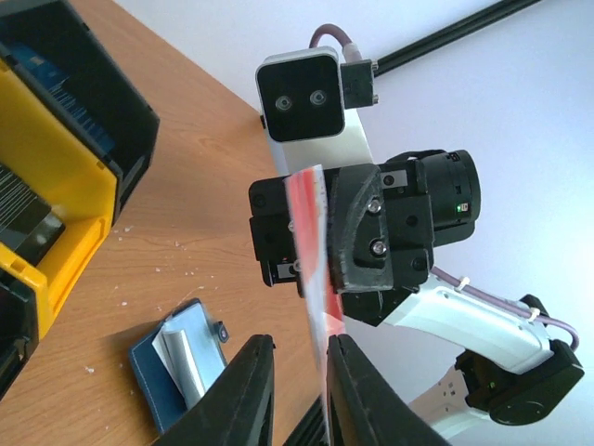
camera range to the point at (133,398)	340 millimetres.
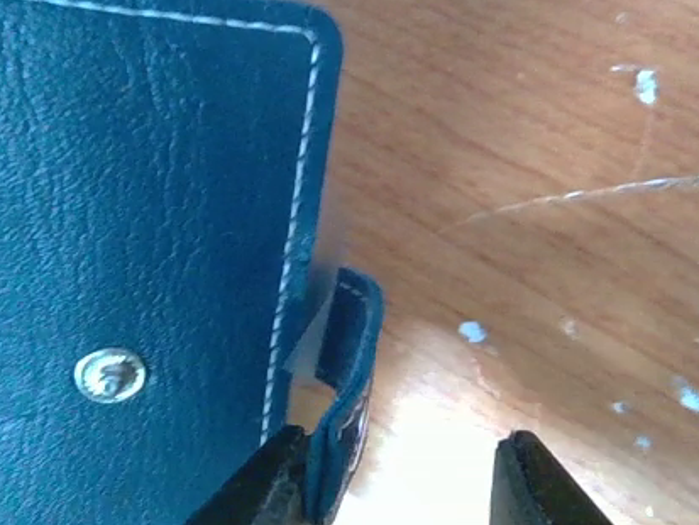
camera range to the point at (66,221)	79 millimetres.
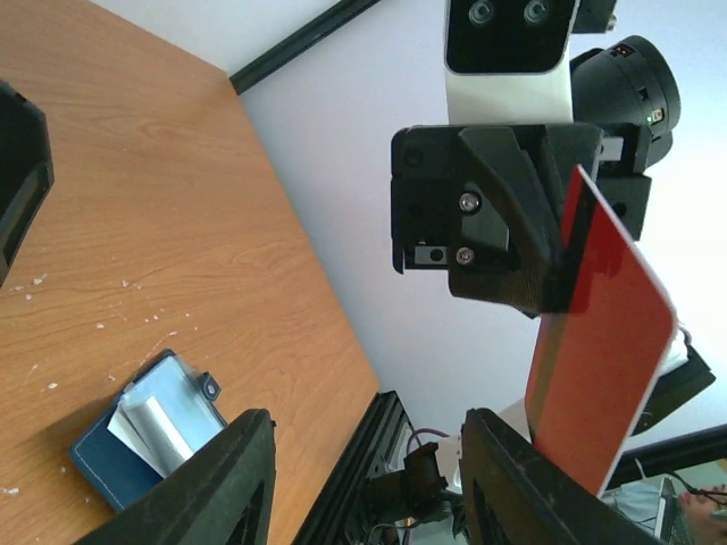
camera range to the point at (565,211)	110 millimetres.
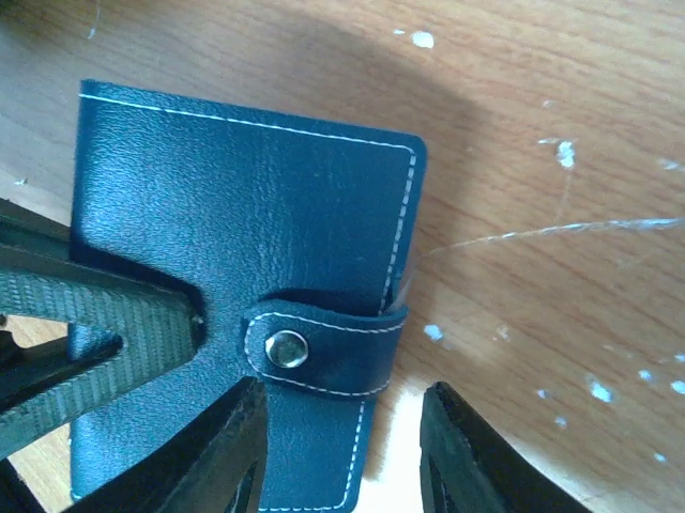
camera range to the point at (103,43)	175 millimetres.
